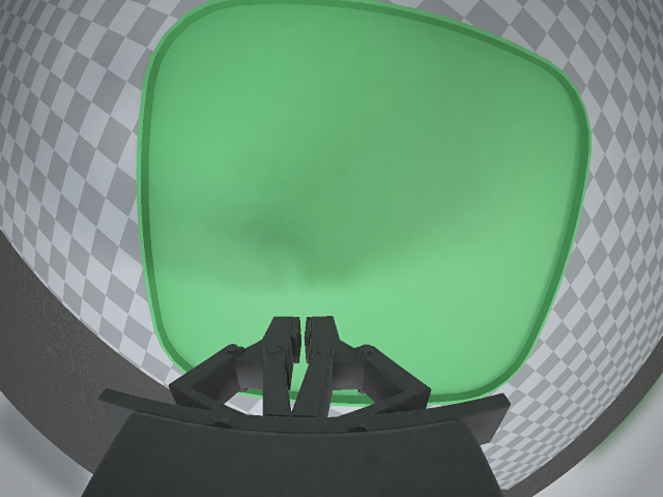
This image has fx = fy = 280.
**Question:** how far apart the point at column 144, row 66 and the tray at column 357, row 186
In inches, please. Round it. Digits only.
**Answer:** 6

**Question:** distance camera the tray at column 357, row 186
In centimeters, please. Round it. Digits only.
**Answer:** 13

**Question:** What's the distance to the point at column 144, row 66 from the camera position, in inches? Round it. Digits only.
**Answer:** 4

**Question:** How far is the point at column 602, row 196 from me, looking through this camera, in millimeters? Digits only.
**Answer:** 136

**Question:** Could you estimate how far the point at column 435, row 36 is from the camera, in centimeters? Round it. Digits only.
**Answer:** 11

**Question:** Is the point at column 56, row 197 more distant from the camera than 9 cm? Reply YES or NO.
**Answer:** YES

